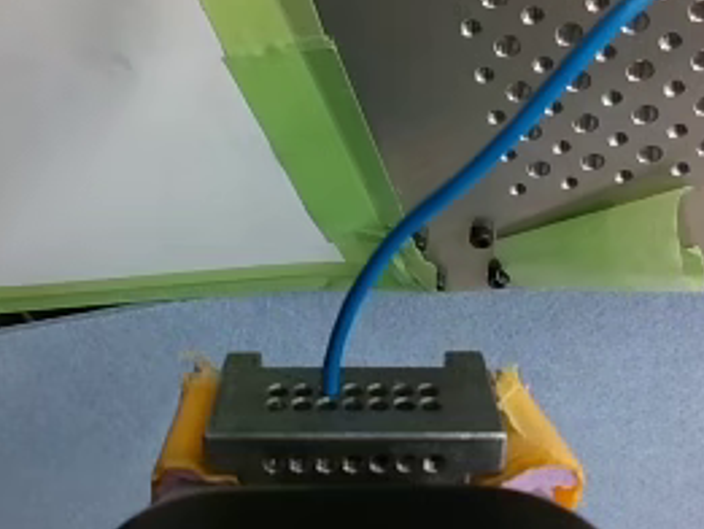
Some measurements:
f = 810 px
**Range to the blue mat at (x=33, y=454)?**
56.3 centimetres.

**Quick one: the spot at pixel (x=22, y=457) nearer the lens than the spot at pixel (x=573, y=217)? (Y/N)**
N.

**Note to self: check how much farther the spot at pixel (x=190, y=311) is from the camera than the green tape at (x=303, y=76).**
16.4 centimetres.

**How far does the camera sit from the spot at pixel (x=486, y=122)?**
30.9 centimetres.

**I want to know how far the blue mat at (x=33, y=454) is from the green tape at (x=303, y=76).**
38.6 centimetres.

**how far past the spot at pixel (x=521, y=85) is the spot at pixel (x=654, y=390), depth-wise**
18.0 centimetres.

